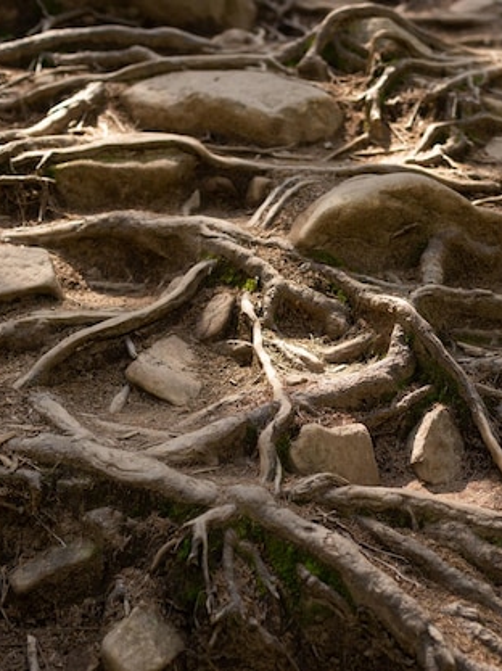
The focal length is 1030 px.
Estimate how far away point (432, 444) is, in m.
4.37
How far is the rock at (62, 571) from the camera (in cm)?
369.1
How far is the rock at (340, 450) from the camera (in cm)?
410.5
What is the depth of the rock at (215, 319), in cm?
488.7
